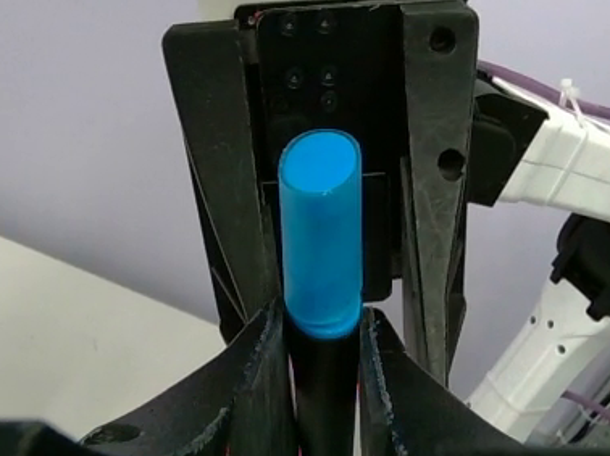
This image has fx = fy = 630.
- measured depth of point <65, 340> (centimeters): 72.0
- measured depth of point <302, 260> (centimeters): 12.2
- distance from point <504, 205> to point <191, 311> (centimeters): 45.2
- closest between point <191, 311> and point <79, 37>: point <79, 37>
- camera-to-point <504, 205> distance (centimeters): 77.8
